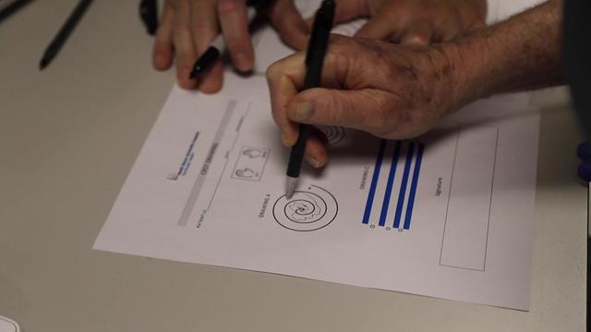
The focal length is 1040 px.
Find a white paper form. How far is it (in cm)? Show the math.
Position in the image: (342, 206)
Opposite edges: (127, 183), (530, 213)
Size in pixels = sqrt((530 - 127)^2 + (213 - 183)^2) = 404 px
Physical size ≈ 28.5 cm
Depth = focal length * physical size / size in pixels = 1040 * 28.5 / 404 = 73.4 cm
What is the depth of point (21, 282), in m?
0.713
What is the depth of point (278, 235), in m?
0.721
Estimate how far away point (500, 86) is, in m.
0.768
